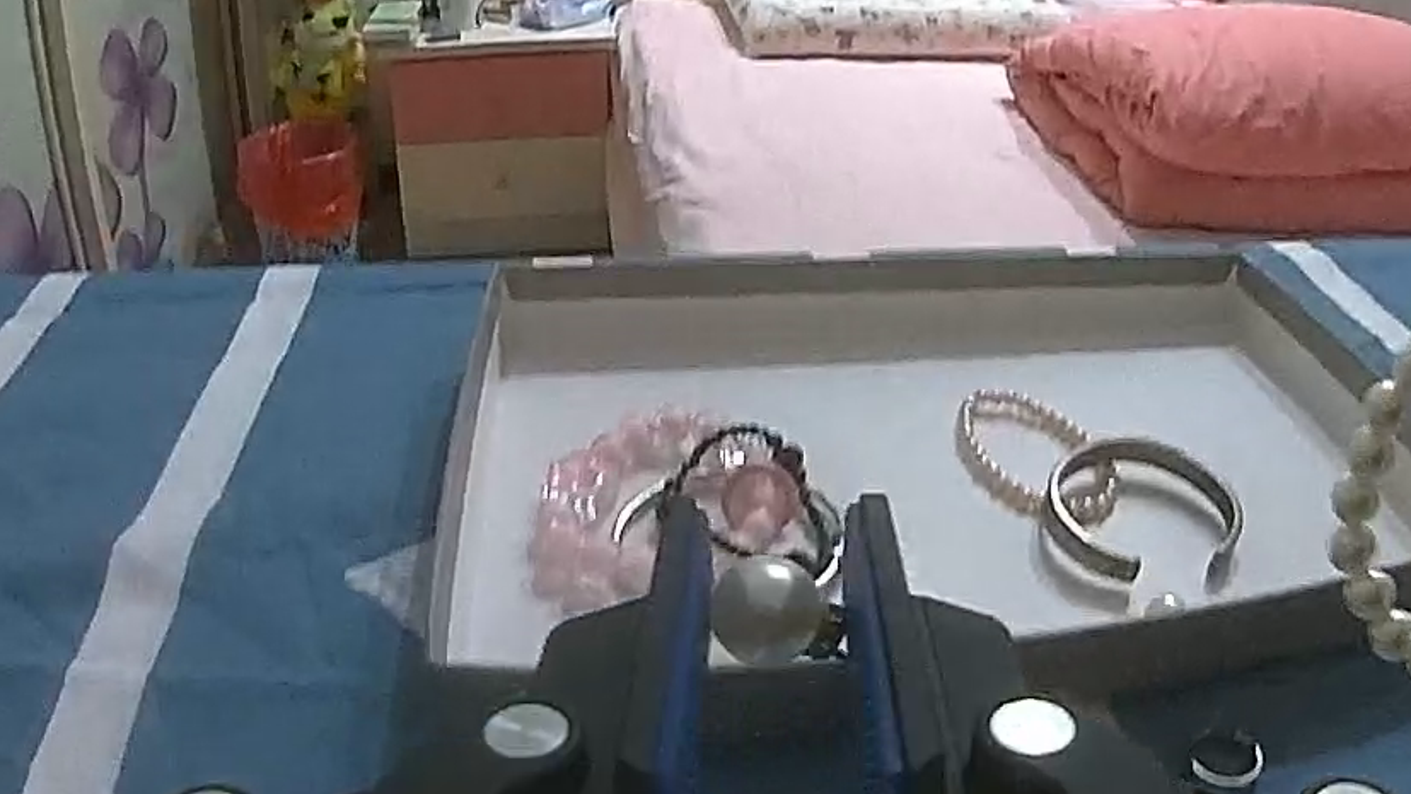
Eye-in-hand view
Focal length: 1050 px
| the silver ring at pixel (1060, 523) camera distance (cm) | 30.7 |
